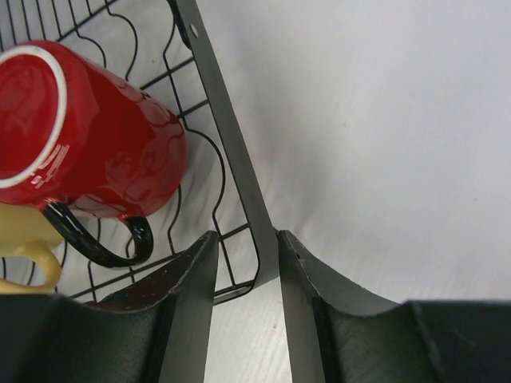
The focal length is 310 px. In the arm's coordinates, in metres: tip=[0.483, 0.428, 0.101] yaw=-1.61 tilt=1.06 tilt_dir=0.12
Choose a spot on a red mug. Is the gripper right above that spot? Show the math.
Red mug: at (91, 148)
Where the gripper would land: (276, 239)
Gap right in the picture ~ -0.060 m
Gap up in the picture ~ 0.037 m
Picture right, in the arm's axes = (cos(yaw), sin(yaw)) = (cos(-1.61), sin(-1.61)) = (-0.039, -0.999)
Picture up, in the arm's axes = (-sin(yaw), cos(yaw)) = (0.999, -0.039)
Move = gap right * picture right + gap up * picture up = -0.060 * (-0.039, -0.999) + 0.037 * (0.999, -0.039) = (0.039, 0.058) m
Goal = tip + move = (0.483, 0.428) + (0.039, 0.058) = (0.522, 0.486) m
Length of the move = sqrt(0.039**2 + 0.058**2) = 0.070 m
Lined up (within 0.02 m)? 0.070 >= 0.02, so no
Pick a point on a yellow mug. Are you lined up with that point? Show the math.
Yellow mug: at (27, 235)
Where the gripper would land: (276, 239)
Gap right in the picture ~ -0.152 m
Gap up in the picture ~ 0.001 m
Picture right, in the arm's axes = (cos(yaw), sin(yaw)) = (cos(-1.61), sin(-1.61)) = (-0.039, -0.999)
Picture up, in the arm's axes = (-sin(yaw), cos(yaw)) = (0.999, -0.039)
Move = gap right * picture right + gap up * picture up = -0.152 * (-0.039, -0.999) + 0.001 * (0.999, -0.039) = (0.007, 0.152) m
Goal = tip + move = (0.483, 0.428) + (0.007, 0.152) = (0.490, 0.580) m
Length of the move = sqrt(0.007**2 + 0.152**2) = 0.152 m
Lined up (within 0.02 m)? 0.152 >= 0.02, so no
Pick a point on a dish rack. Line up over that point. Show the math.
Dish rack: at (153, 43)
Where the gripper would land: (276, 239)
Gap right in the picture ~ -0.099 m
Gap up in the picture ~ 0.159 m
Picture right, in the arm's axes = (cos(yaw), sin(yaw)) = (cos(-1.61), sin(-1.61)) = (-0.039, -0.999)
Picture up, in the arm's axes = (-sin(yaw), cos(yaw)) = (0.999, -0.039)
Move = gap right * picture right + gap up * picture up = -0.099 * (-0.039, -0.999) + 0.159 * (0.999, -0.039) = (0.163, 0.093) m
Goal = tip + move = (0.483, 0.428) + (0.163, 0.093) = (0.646, 0.521) m
Length of the move = sqrt(0.163**2 + 0.093**2) = 0.188 m
Lined up before moving (within 0.02 m)? 0.188 >= 0.02, so no
